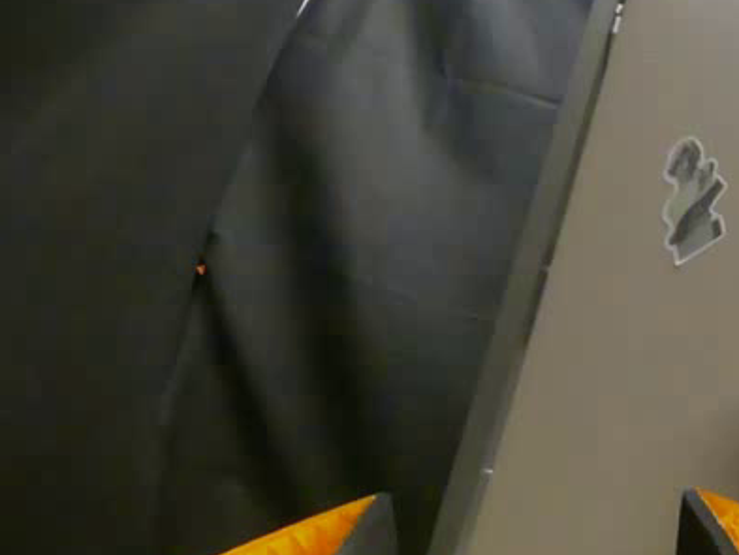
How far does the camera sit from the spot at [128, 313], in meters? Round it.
0.76 m
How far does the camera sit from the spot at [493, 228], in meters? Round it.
0.83 m
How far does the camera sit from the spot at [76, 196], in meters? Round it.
0.66 m
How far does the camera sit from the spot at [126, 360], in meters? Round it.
0.77 m
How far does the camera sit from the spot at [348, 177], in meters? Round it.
0.87 m
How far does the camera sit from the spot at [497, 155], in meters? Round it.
0.84 m
